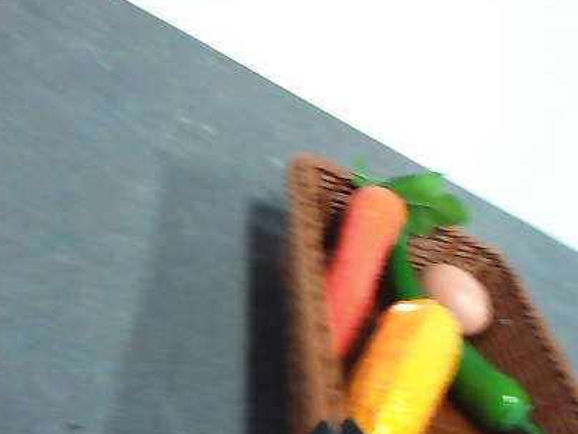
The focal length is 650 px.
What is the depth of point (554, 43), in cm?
73.0
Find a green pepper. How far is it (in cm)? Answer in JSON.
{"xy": [490, 396], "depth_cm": 38.1}
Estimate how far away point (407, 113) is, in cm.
76.7
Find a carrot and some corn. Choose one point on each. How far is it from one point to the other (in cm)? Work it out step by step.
Carrot: at (375, 209), depth ≈ 40.8 cm
Corn: at (407, 365), depth ≈ 31.5 cm
Gap in the image plane ≈ 8.7 cm
Depth gap = 40.8 - 31.5 = 9.3 cm
Distance = √(gap in the image plane² + depth gap²) = √(8.7² + 9.3²) = 12.7 cm
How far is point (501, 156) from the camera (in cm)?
81.2
